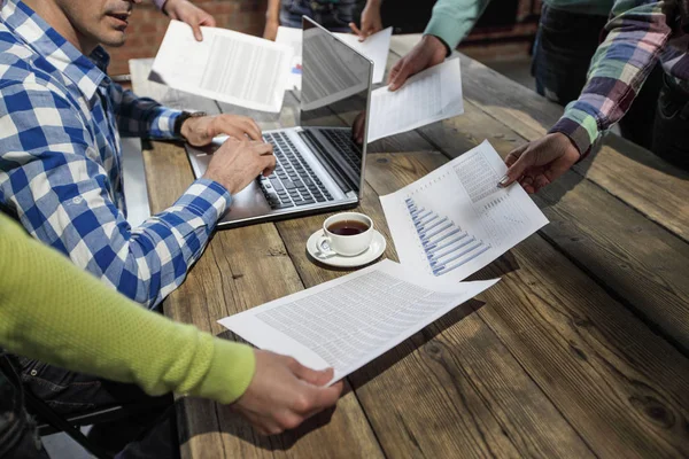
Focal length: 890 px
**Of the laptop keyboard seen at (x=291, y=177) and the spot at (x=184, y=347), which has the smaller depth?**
Going with the spot at (x=184, y=347).

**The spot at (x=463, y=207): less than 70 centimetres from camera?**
no

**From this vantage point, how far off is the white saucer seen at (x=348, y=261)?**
Close to 125 centimetres.

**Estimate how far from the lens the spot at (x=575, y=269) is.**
Roughly 126 centimetres from the viewpoint.

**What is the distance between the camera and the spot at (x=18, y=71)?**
It's roughly 119 centimetres from the lens.

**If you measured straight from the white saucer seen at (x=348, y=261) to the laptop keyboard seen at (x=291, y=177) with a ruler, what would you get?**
About 27 centimetres.

